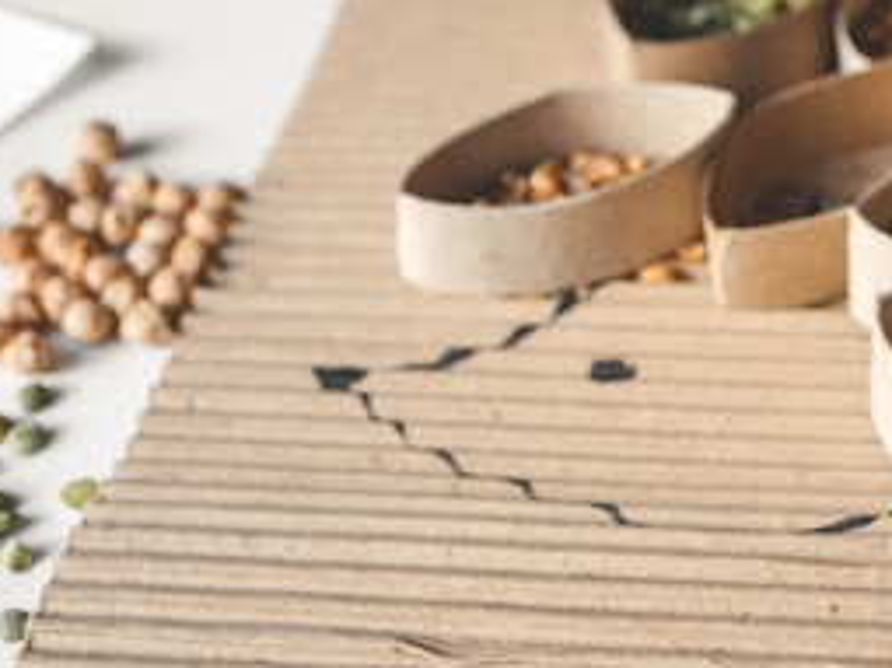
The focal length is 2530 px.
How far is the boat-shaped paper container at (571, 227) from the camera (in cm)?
46.9
